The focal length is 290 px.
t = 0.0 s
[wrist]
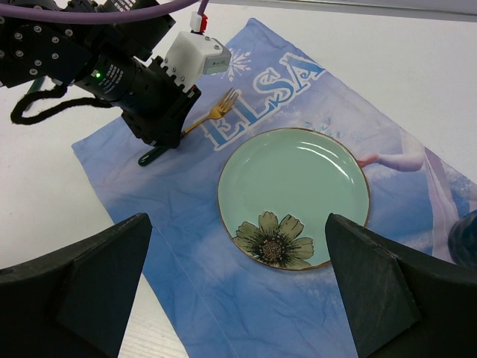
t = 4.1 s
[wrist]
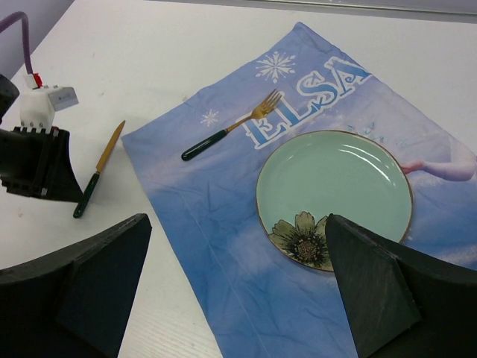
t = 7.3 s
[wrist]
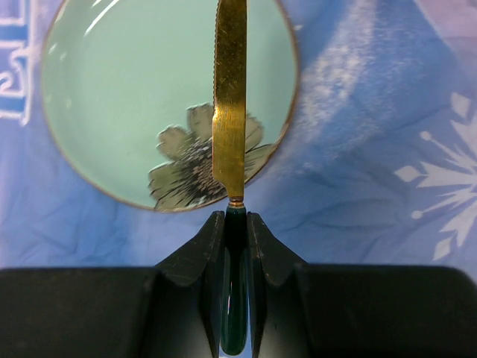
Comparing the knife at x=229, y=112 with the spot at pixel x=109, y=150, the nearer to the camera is the knife at x=229, y=112.
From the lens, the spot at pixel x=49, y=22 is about 24.3 centimetres away.
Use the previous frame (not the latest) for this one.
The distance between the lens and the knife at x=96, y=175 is 50.5 centimetres.
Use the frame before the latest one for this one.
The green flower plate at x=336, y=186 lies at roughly 40.2 centimetres from the camera.
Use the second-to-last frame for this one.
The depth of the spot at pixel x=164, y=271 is 40.8 centimetres.
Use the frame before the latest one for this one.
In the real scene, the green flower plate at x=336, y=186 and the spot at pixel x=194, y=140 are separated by 23.7 centimetres, point to point.
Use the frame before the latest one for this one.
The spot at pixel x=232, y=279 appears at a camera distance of 38.2 centimetres.
